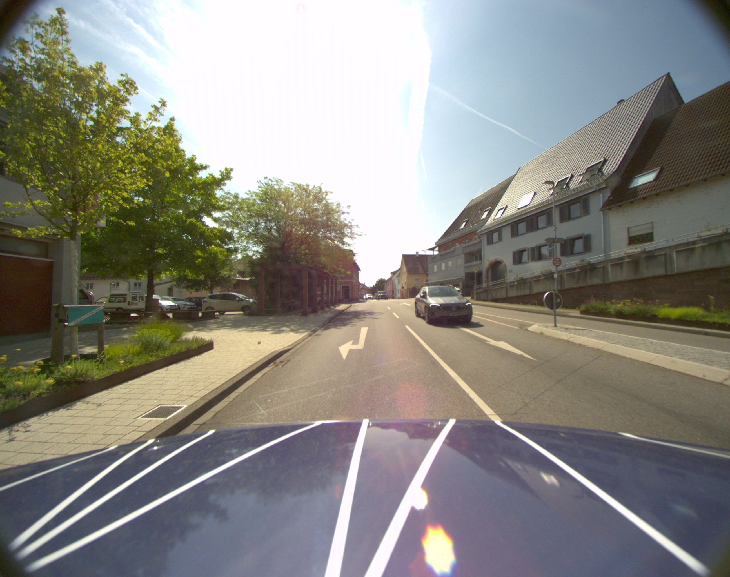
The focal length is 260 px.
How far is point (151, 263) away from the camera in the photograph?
11.2 m

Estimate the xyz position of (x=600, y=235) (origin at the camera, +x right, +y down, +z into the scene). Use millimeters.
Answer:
(16659, -3944, 18210)

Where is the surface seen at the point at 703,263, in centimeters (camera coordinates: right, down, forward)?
(1360, -111, 1034)

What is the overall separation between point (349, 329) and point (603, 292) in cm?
1439

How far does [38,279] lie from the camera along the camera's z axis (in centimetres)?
648

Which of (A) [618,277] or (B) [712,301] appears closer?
(B) [712,301]

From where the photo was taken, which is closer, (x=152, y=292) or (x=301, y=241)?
(x=301, y=241)

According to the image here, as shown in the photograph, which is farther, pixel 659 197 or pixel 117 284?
pixel 117 284

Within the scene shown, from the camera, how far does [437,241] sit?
4327 centimetres

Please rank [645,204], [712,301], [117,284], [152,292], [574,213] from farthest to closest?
[152,292] → [117,284] → [574,213] → [645,204] → [712,301]

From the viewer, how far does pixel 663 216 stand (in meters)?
15.0

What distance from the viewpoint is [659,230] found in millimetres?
15174

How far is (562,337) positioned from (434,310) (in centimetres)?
443

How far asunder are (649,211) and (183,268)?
85.1 ft

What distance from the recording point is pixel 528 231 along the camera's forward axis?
2417 cm

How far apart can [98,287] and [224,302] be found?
42.3m

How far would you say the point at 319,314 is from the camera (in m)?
16.3

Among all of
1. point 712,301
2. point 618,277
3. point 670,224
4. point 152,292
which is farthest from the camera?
point 152,292

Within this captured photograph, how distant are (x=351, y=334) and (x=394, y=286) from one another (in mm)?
62902

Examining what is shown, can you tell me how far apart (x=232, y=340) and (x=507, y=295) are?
68.4 feet

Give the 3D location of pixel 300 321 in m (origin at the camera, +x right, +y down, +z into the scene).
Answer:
(-3.37, 1.53, 13.11)

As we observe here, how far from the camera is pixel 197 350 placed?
22.1 ft

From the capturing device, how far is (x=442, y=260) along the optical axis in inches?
1566
